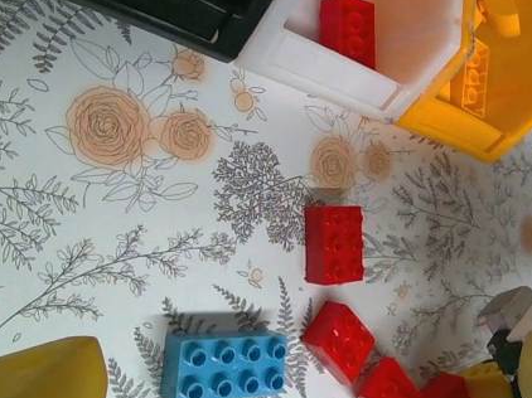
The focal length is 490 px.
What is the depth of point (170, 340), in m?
0.248
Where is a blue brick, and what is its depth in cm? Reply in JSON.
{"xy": [211, 369], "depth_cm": 24.6}
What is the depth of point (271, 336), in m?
0.269
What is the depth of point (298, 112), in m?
0.315
